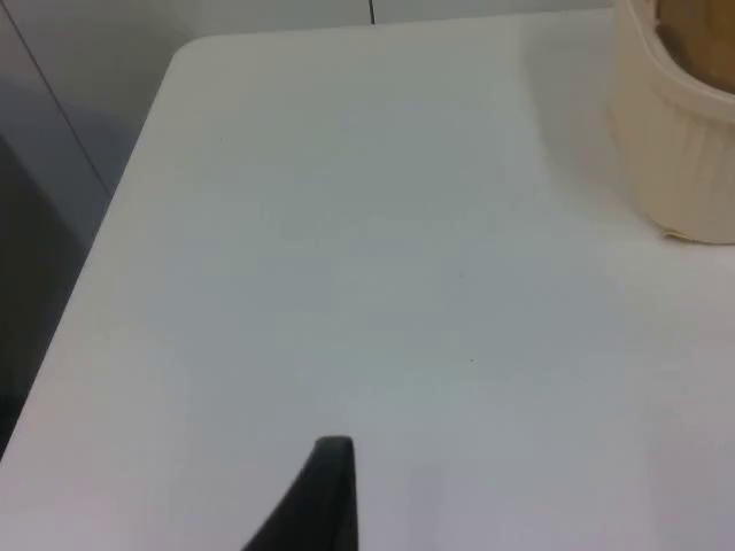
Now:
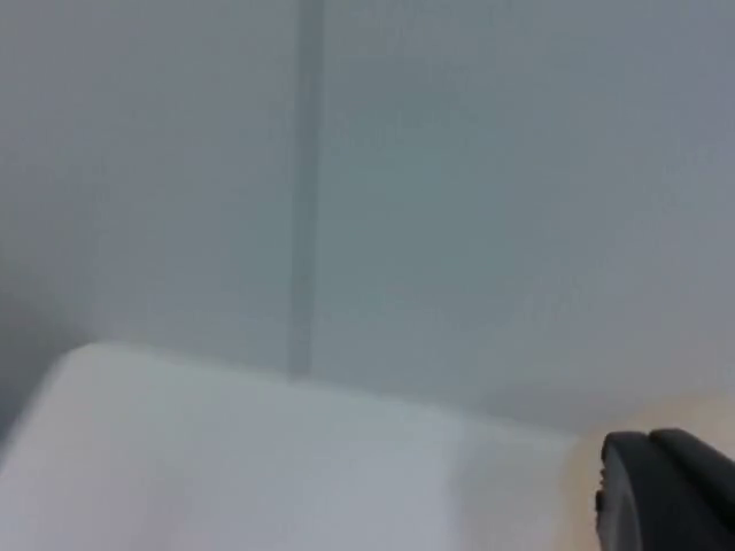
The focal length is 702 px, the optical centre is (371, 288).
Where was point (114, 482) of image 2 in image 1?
[249, 111]
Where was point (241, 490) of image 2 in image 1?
[353, 96]
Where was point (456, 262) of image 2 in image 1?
out of view
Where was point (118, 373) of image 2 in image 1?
[226, 50]
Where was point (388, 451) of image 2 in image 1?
[472, 47]
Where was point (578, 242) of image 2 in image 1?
out of view
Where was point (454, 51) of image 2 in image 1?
out of view
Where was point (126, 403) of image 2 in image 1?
[240, 66]
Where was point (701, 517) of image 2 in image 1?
on the gripper
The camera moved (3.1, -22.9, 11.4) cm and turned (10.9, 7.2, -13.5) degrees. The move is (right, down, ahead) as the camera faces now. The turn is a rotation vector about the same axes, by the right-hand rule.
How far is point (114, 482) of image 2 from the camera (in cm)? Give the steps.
Match in image 1: (249, 111)
Lens distortion: small
With the camera's turn undone = (249, 111) rotated by (-10.9, -7.2, 13.5) degrees = (191, 211)
Shift in y = 211 - 482 = -271 px
Pixels from centre = 211 - 288 = -77 px
Depth = (focal length × move down - pixels from centre × move ahead) / shift = (702 × (-22.9) - (-77) × 11.4) / (-271) = (-16075.8 - (-877.8)) / (-271) = -15198 / (-271) = 56.1 cm
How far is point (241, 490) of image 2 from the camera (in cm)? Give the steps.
Match in image 1: (353, 96)
Lens distortion: small
With the camera's turn undone = (353, 96) rotated by (-10.9, -7.2, 13.5) degrees = (296, 223)
Shift in y = 223 - 490 = -267 px
Pixels from centre = 223 - 288 = -65 px
Depth = (focal length × move down - pixels from centre × move ahead) / shift = (702 × (-22.9) - (-65) × 11.4) / (-267) = (-16075.8 - (-741)) / (-267) = -15334.8 / (-267) = 57.4 cm
